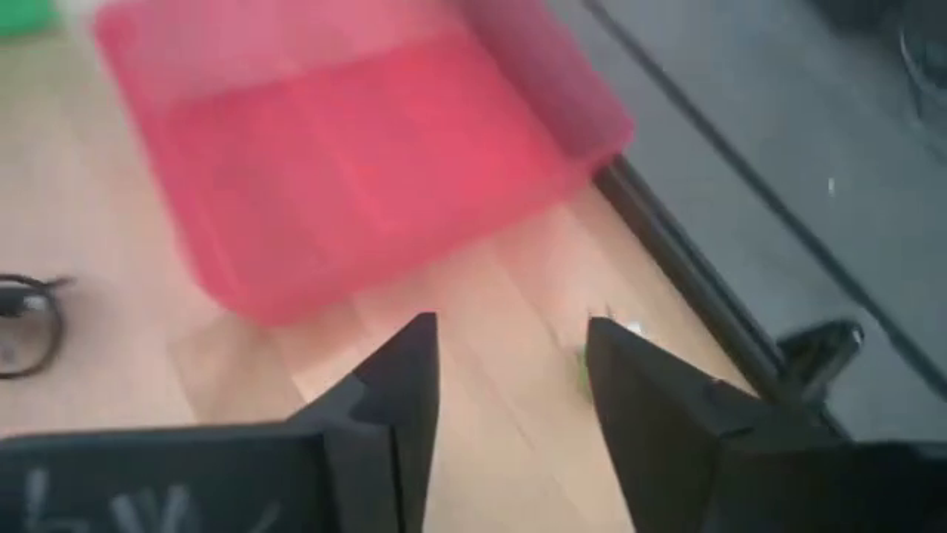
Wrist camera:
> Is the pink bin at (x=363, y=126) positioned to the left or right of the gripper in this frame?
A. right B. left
B
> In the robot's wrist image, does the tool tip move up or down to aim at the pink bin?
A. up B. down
A
